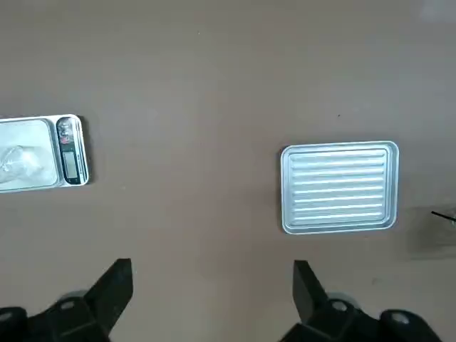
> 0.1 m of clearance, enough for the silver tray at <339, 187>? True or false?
false
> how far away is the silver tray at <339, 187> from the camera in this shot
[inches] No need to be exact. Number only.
24
